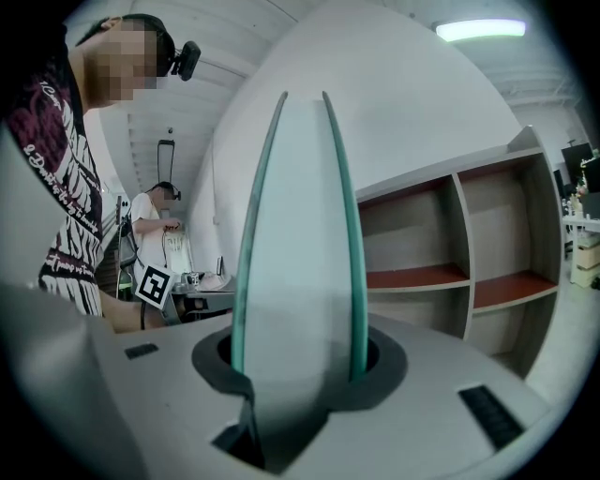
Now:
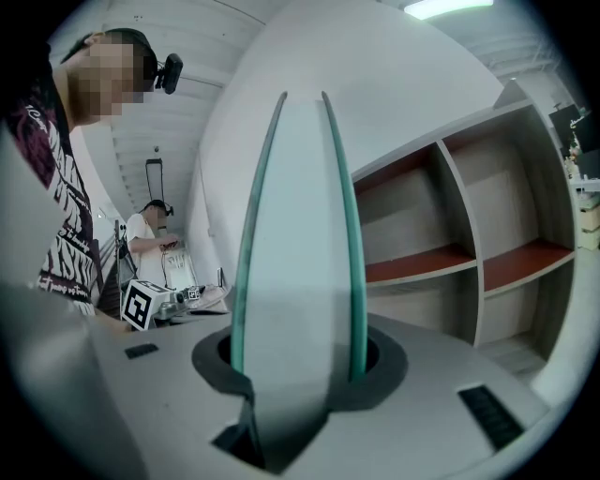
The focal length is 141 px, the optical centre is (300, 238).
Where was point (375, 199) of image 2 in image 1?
[385, 213]
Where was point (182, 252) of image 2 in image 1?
[181, 235]
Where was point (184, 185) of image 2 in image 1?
[193, 169]
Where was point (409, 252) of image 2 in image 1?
[409, 266]
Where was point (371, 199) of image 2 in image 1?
[381, 213]
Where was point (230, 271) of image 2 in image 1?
[231, 261]
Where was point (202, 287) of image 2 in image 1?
[202, 273]
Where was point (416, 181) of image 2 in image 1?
[426, 203]
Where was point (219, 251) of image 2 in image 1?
[222, 240]
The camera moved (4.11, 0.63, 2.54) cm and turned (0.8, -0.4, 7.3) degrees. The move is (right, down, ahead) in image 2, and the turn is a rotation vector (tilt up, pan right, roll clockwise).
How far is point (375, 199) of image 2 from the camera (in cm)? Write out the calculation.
Same point in image 1: (385, 213)
Lens distortion: too large to triangulate
Depth ≈ 34.8 cm
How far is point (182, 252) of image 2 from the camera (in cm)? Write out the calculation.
Same point in image 1: (181, 235)
Lens distortion: too large to triangulate
Depth ≈ 417.9 cm
